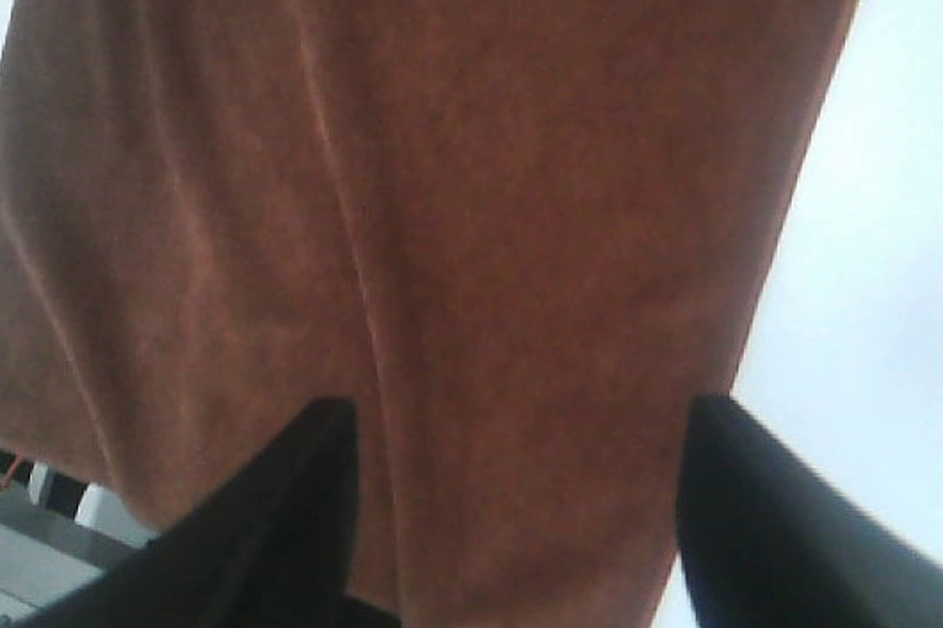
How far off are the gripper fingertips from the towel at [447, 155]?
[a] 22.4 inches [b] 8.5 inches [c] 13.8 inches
b
